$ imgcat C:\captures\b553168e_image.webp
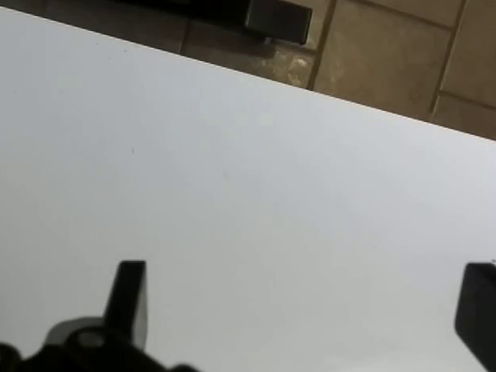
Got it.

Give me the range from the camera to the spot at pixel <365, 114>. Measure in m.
0.619 m
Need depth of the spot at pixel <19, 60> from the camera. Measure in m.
0.537 m
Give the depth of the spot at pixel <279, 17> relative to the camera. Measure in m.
1.153 m
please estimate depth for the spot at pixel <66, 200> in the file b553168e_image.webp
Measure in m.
0.556 m
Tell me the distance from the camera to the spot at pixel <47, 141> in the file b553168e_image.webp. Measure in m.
0.548 m
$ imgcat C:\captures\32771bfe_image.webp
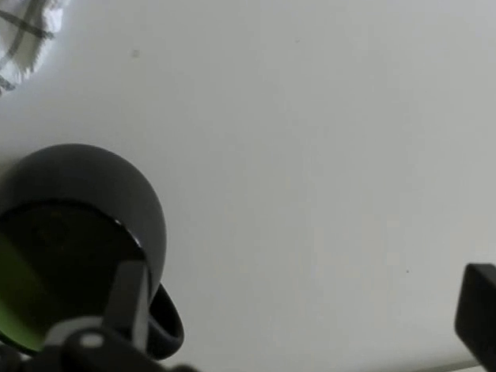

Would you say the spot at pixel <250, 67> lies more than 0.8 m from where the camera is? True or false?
false
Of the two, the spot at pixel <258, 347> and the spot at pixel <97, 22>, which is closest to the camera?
the spot at pixel <97, 22>
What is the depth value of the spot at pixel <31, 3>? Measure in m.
0.308 m
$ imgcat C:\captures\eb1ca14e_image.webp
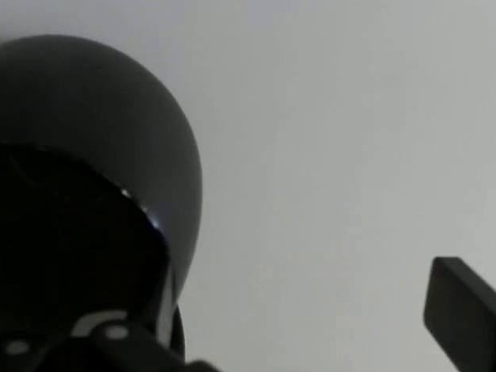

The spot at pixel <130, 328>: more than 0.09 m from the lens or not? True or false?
true
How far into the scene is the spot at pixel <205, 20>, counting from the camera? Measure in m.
0.225 m
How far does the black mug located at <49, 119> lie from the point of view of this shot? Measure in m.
0.143 m
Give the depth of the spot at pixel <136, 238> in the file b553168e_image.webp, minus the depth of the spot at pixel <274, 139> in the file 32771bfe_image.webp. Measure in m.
0.210 m
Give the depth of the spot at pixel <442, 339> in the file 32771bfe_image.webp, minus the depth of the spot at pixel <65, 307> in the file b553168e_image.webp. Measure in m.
-0.137 m
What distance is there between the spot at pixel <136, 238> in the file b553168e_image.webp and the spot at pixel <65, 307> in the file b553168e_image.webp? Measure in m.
0.100 m
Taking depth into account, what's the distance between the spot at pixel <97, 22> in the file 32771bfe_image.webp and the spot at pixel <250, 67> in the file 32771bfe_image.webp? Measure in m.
0.092 m
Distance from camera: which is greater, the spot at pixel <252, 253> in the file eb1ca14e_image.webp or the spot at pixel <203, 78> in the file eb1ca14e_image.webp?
the spot at pixel <252, 253> in the file eb1ca14e_image.webp
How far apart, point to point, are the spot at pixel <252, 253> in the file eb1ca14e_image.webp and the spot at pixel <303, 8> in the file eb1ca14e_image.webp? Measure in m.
0.111 m
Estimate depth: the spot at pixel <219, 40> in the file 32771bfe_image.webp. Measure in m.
0.342 m
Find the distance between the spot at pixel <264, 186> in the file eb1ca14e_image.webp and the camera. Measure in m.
0.259 m
